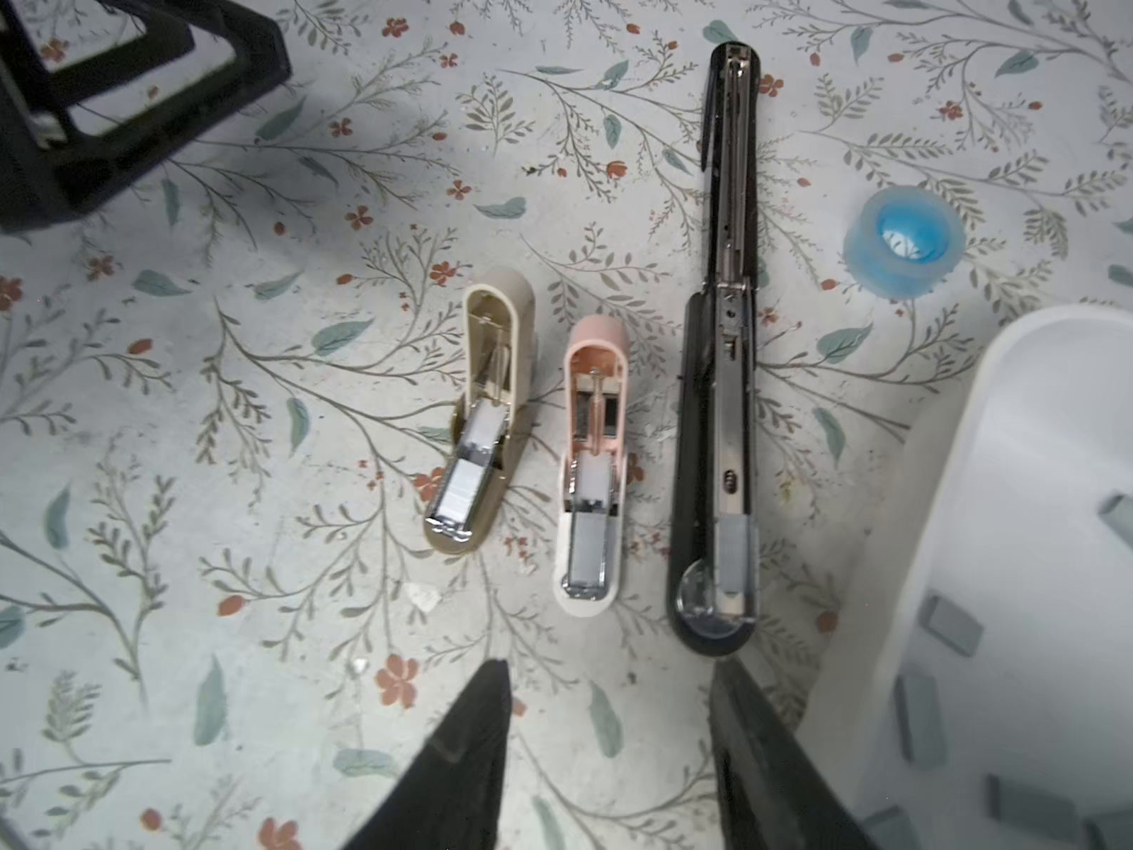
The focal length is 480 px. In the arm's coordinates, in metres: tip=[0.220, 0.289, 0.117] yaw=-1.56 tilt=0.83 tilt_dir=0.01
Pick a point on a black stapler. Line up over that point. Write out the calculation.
Black stapler: at (723, 383)
Spot straight below the gripper: (609, 645)
Error right in the picture ≈ 0.048 m
Error up in the picture ≈ 0.095 m
Picture right, in the arm's axes = (cos(yaw), sin(yaw)) = (cos(-1.56), sin(-1.56)) = (0.011, -1.000)
Picture up, in the arm's axes = (-sin(yaw), cos(yaw)) = (1.000, 0.011)
Move = error right × picture right + error up × picture up = 0.048 × (0.011, -1.000) + 0.095 × (1.000, 0.011) = (0.096, -0.047) m
New position = tip + move = (0.220, 0.289) + (0.096, -0.047) = (0.316, 0.242) m
Distance to move = √(0.096² + (-0.047)²) = 0.107 m
Already lined up (within 0.02 m)? 0.107 ≥ 0.02, so no
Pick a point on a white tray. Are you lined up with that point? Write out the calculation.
White tray: at (1061, 346)
Spot straight below the gripper: (609, 645)
Error right in the picture ≈ 0.174 m
Error up in the picture ≈ 0.099 m
Picture right, in the arm's axes = (cos(yaw), sin(yaw)) = (cos(-1.56), sin(-1.56)) = (0.011, -1.000)
Picture up, in the arm's axes = (-sin(yaw), cos(yaw)) = (1.000, 0.011)
Move = error right × picture right + error up × picture up = 0.174 × (0.011, -1.000) + 0.099 × (1.000, 0.011) = (0.101, -0.173) m
New position = tip + move = (0.220, 0.289) + (0.101, -0.173) = (0.321, 0.116) m
Distance to move = √(0.101² + (-0.173)²) = 0.200 m
Lined up (within 0.02 m)? 0.200 ≥ 0.02, so no
